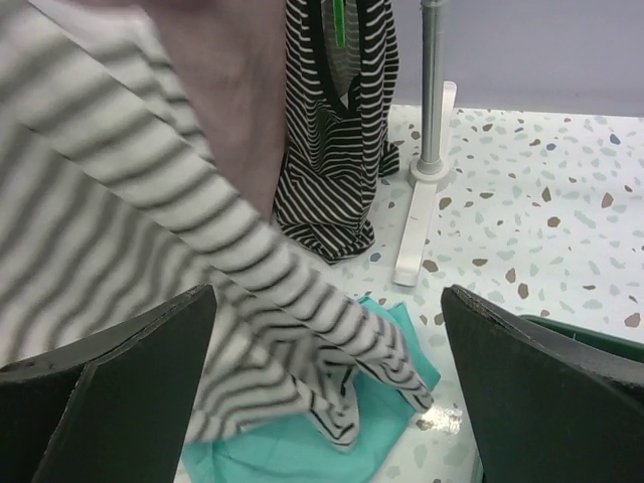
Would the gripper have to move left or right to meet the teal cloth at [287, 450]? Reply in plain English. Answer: Relative to my fingers, the teal cloth at [287, 450] is on my left.
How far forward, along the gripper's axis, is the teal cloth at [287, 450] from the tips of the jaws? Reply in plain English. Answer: Along the tool axis, the teal cloth at [287, 450] sits beyond the tool tip by 16 mm.
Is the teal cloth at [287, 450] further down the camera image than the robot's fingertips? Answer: Yes.
